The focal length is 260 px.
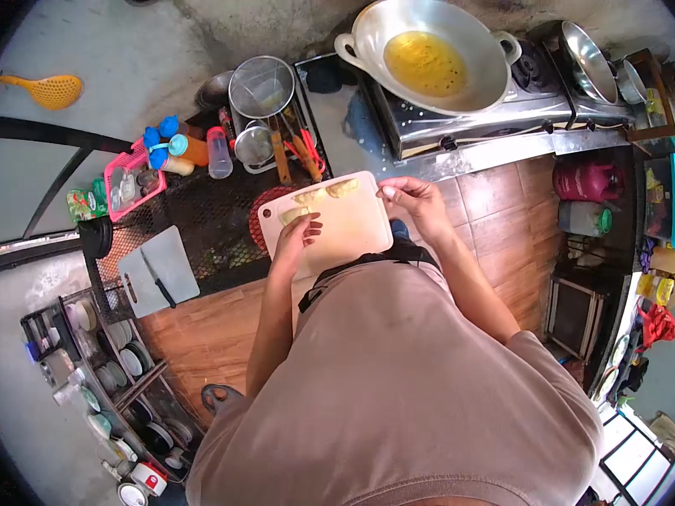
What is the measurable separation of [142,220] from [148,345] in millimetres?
1432

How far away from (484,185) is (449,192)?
9.33 inches

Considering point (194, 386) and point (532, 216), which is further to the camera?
point (194, 386)

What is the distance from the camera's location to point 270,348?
44.2 cm

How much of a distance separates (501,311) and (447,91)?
0.526 metres

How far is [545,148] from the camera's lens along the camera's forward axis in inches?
24.82

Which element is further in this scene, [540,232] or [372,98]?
[540,232]

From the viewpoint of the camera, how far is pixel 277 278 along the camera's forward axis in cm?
48.1

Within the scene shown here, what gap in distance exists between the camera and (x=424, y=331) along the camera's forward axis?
27.1cm

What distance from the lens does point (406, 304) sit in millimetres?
326

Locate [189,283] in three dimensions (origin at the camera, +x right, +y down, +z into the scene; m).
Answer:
(-0.480, 0.099, 0.738)

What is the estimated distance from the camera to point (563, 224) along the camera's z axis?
125.3 centimetres

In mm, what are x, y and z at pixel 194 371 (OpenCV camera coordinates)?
(-1094, 900, 1591)

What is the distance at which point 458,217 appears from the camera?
1459mm

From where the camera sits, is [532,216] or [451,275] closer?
[451,275]

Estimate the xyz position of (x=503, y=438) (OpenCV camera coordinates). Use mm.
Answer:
(131, 152, 135)

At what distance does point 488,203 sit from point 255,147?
1343mm

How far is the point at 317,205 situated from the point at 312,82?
37.7cm

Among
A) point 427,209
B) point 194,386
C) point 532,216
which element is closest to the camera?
point 427,209

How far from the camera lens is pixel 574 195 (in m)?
1.090

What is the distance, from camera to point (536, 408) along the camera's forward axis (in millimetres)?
143

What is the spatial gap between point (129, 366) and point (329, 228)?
1835 mm

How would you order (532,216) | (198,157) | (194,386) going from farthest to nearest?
(194,386) > (532,216) > (198,157)
